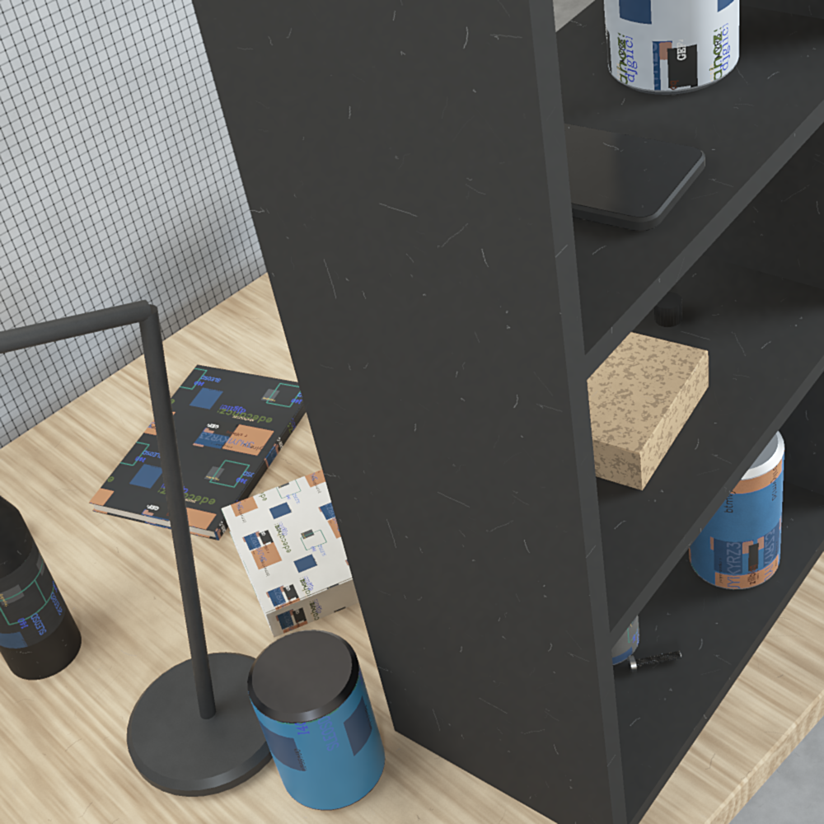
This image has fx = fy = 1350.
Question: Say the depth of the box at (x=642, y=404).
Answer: Roughly 816 millimetres

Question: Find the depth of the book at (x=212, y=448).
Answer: Roughly 1200 millimetres

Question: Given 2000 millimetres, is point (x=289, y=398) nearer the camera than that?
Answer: Yes

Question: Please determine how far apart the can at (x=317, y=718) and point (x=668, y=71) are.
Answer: Roughly 444 millimetres

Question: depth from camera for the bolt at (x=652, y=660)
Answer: Roughly 945 millimetres

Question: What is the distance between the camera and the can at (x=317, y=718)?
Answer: Roughly 850 millimetres

